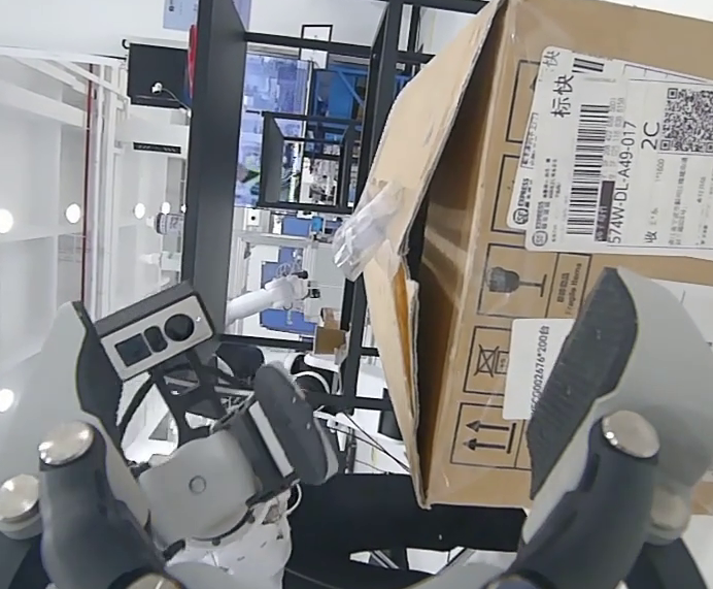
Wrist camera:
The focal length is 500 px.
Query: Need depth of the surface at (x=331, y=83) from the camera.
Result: It's about 134.1 in away.
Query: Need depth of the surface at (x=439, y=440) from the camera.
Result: It's about 9.5 in away.
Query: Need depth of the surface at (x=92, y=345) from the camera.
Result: It's about 4.0 in away.
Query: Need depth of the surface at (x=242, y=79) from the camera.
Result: It's about 42.8 in away.
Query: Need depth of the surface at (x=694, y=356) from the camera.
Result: It's about 3.1 in away.
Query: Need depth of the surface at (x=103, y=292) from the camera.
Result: It's about 205.6 in away.
